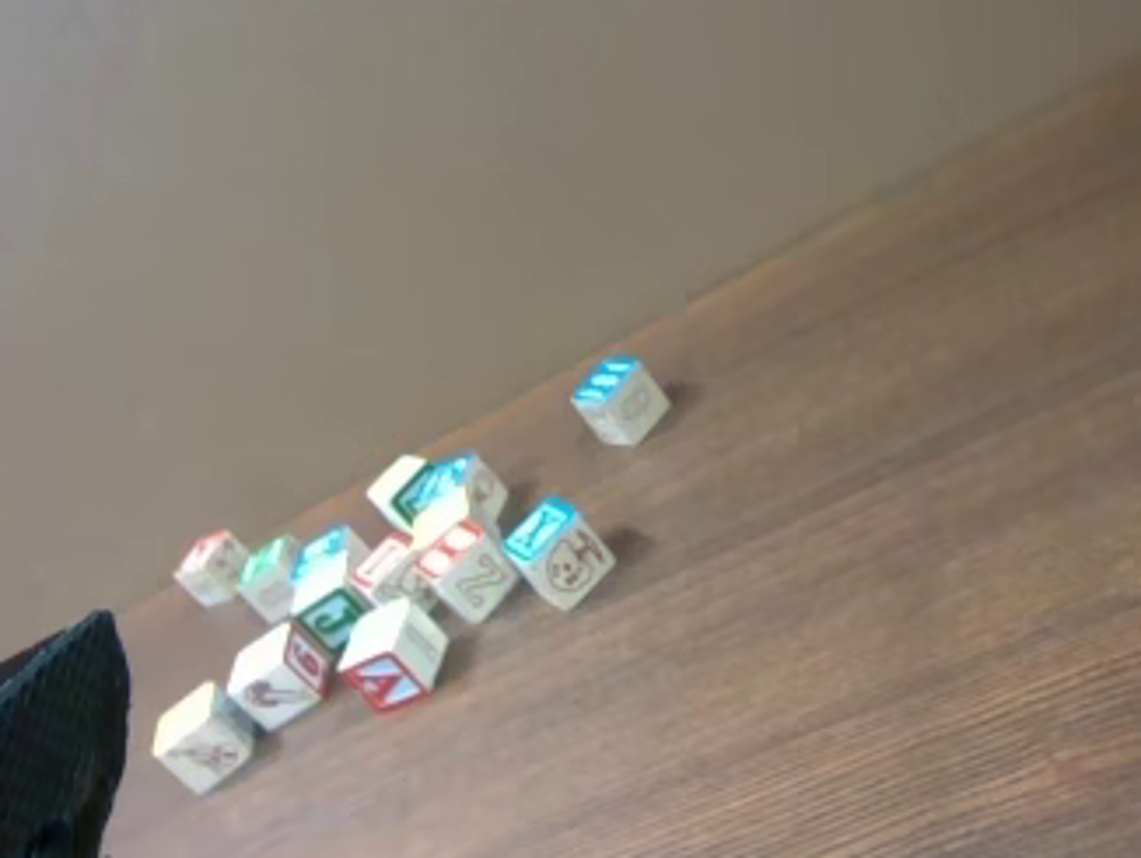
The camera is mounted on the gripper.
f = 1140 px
After a horizontal mirror of the image, is the whitish animal cube at (393, 656) found to the left or right of the white animal cube at (208, 733)?
Answer: Left.
Which object has less sideways clearance from the picture's left border, the white animal cube at (208, 733) or the whitish animal cube at (393, 656)?
Answer: The white animal cube.
